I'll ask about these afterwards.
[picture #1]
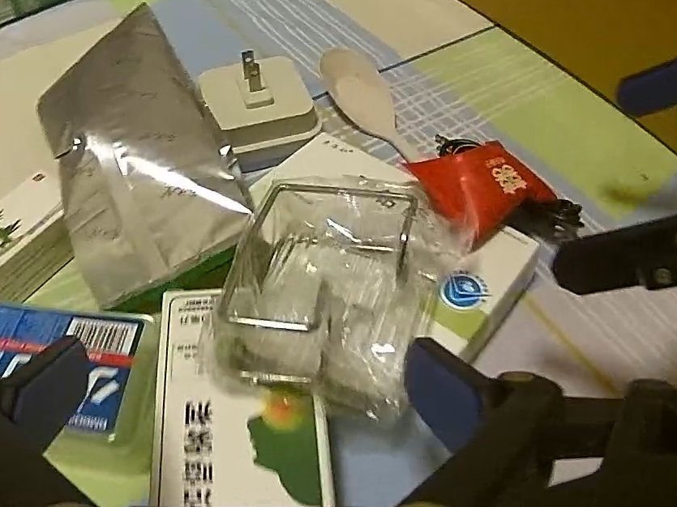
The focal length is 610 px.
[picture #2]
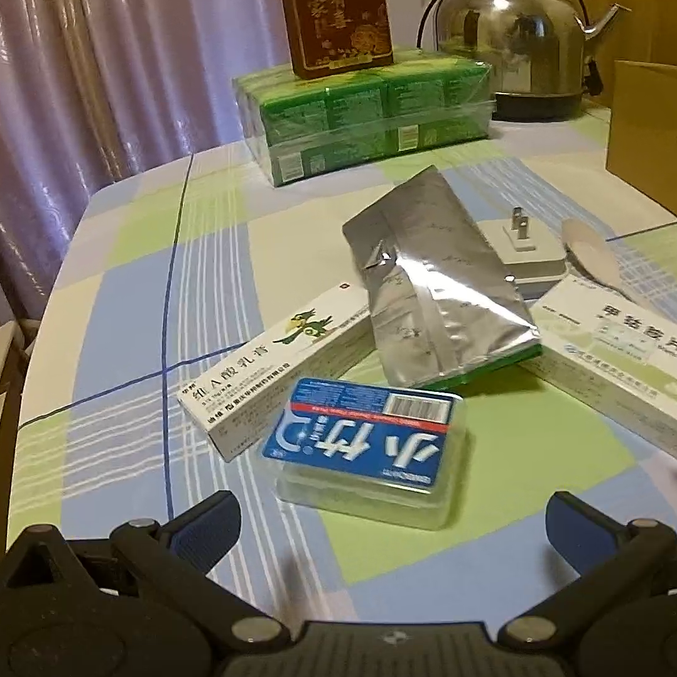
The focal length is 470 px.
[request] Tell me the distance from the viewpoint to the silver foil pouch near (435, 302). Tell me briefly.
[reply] 24.5 centimetres or so.
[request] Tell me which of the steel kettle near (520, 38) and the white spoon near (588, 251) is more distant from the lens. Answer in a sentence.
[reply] That would be the steel kettle.
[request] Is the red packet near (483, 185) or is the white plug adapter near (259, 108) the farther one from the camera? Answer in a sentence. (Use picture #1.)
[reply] I'd go with the white plug adapter.
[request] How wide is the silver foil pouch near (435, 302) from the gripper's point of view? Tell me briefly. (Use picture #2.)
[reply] Around 7.8 centimetres across.
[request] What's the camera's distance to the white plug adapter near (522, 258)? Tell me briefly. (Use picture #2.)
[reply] About 28.8 centimetres from the camera.
